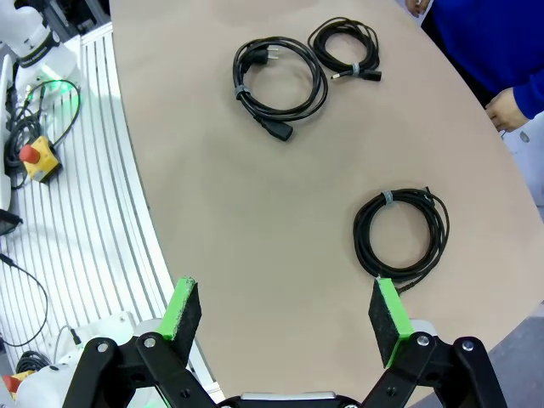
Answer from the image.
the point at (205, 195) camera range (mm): 420
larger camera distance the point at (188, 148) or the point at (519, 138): point at (519, 138)
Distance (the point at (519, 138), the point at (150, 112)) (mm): 2008
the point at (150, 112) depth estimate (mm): 458
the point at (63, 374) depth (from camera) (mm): 303
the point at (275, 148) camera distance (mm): 438
